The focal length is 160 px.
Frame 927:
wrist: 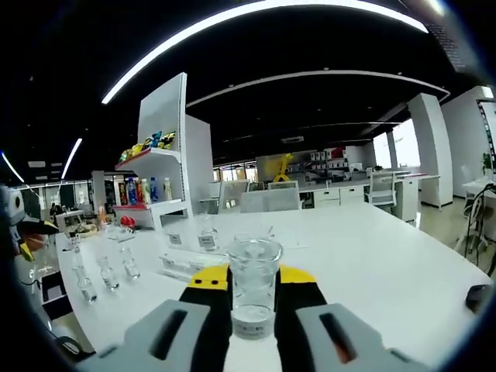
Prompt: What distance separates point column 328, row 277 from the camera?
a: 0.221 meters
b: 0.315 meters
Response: b

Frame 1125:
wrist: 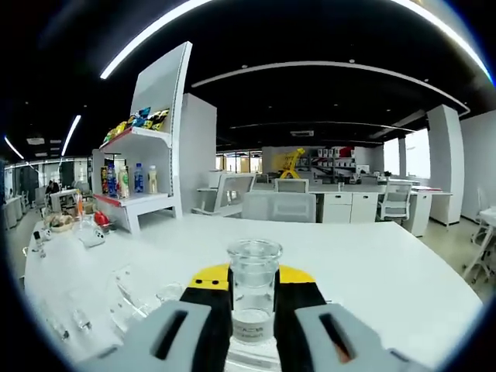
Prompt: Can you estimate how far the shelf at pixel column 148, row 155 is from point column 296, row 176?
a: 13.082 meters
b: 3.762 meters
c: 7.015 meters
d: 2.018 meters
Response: d

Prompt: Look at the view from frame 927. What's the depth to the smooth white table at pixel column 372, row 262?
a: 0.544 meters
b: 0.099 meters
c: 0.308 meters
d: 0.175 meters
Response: c

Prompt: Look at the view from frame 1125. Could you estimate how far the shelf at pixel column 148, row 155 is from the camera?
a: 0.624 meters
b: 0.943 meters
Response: b

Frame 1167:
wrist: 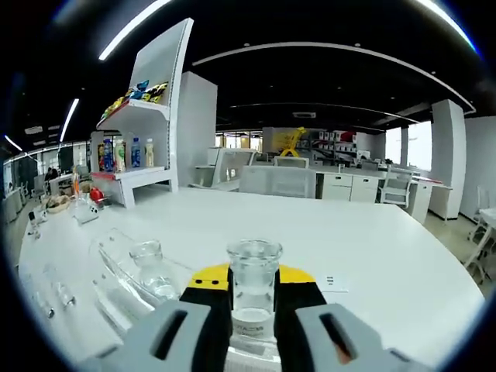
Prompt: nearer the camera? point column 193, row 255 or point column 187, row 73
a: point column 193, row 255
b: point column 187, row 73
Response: a

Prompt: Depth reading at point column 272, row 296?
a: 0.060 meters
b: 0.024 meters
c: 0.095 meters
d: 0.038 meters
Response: c

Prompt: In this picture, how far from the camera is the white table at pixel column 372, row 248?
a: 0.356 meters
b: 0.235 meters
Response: a

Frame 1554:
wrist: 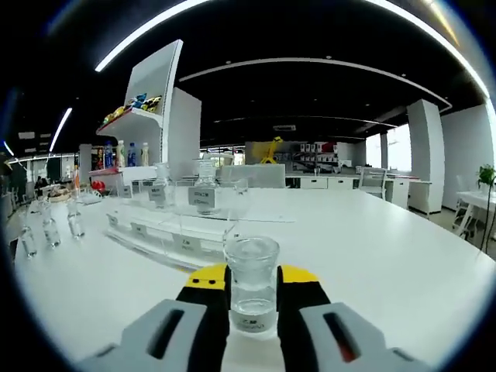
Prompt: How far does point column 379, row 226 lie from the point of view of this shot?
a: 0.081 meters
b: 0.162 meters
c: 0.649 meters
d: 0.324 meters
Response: d

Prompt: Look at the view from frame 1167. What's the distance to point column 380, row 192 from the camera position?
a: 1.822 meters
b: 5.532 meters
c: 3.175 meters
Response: a

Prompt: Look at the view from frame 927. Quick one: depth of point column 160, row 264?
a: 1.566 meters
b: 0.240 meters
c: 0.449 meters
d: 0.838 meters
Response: c

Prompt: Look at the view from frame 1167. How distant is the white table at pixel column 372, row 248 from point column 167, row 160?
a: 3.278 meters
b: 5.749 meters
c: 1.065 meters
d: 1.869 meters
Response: c

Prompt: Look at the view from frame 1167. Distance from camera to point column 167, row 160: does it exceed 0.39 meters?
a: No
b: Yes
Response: b

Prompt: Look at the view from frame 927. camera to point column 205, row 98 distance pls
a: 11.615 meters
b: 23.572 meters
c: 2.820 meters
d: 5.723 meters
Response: c

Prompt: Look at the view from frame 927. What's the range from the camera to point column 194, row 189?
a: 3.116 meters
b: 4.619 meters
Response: a

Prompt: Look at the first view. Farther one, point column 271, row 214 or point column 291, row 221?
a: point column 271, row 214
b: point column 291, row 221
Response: a

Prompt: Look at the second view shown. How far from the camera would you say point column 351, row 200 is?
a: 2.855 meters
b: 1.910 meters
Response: b

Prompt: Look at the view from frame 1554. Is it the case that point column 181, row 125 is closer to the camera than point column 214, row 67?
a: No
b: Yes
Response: a

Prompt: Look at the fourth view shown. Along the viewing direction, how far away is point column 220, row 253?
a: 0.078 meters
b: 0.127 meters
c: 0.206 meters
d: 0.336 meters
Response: c

